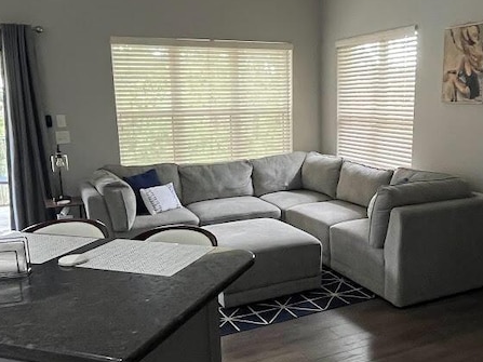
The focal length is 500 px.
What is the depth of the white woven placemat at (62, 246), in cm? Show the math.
Opposite edges: (27, 239), (98, 239)
Actual span: about 28.9 cm
Apparent span = 98 - 27 = 71 px
Distance from the camera = focal length * actual span / apparent span = 500 * 28.9 / 71 = 203.5 cm
